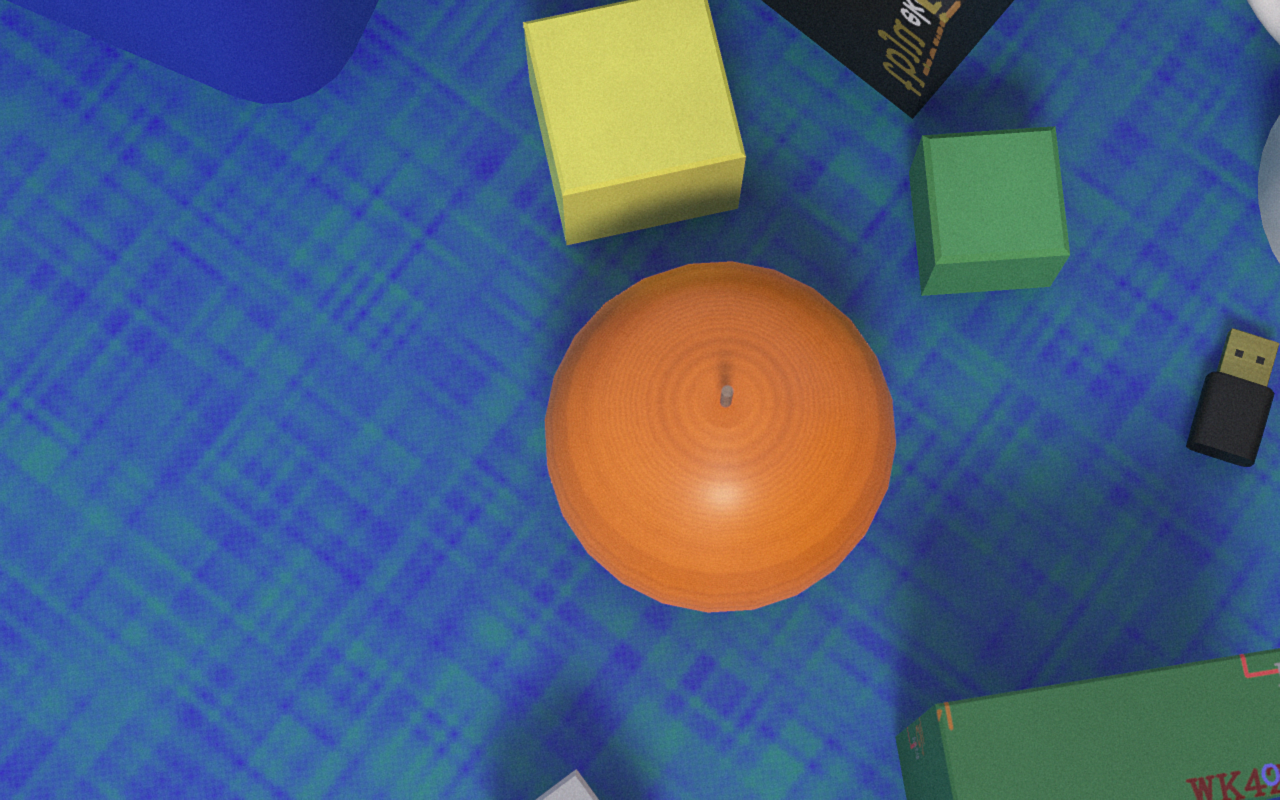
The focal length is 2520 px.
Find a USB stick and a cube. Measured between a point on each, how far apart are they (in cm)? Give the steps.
USB stick: pixel (1235, 401), depth ≈ 60.1 cm
Cube: pixel (988, 210), depth ≈ 58.8 cm
Offset across the image ≈ 7.5 cm
Depth offset = 60.1 - 58.8 = 1.3 cm
Distance = √(offset across the image² + depth offset²) = √(7.5² + 1.3²) = 7.6 cm
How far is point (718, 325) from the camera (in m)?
0.541
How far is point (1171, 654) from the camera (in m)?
0.597
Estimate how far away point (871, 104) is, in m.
0.626
